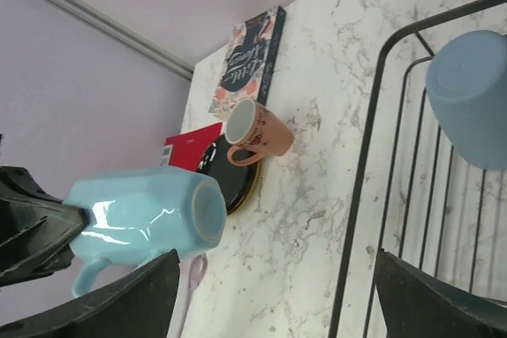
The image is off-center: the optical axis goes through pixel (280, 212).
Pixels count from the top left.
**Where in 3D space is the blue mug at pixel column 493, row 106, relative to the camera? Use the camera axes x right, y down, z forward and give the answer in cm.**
(13.9, -7.0, 22.3)

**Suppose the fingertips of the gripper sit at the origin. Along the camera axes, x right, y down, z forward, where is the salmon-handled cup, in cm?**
(-3.5, -13.3, 32.0)

